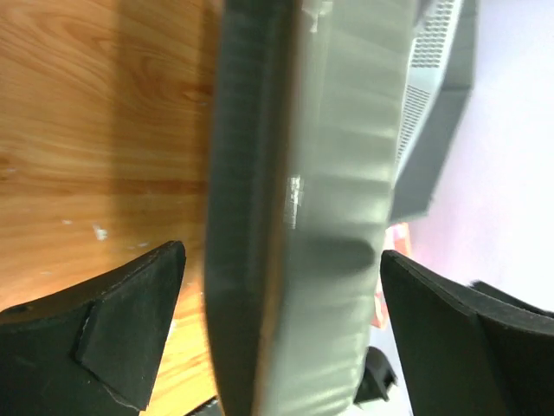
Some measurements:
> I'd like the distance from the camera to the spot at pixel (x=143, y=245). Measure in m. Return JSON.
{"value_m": 0.312}
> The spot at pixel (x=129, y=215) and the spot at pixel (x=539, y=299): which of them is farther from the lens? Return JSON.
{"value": "spot at pixel (x=539, y=299)"}
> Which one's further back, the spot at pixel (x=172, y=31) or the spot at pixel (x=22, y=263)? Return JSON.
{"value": "spot at pixel (x=172, y=31)"}
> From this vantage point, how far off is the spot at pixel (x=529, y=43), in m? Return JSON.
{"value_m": 0.669}
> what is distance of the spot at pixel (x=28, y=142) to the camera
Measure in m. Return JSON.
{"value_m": 0.225}
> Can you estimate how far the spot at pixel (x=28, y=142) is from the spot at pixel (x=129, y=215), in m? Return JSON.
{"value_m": 0.094}
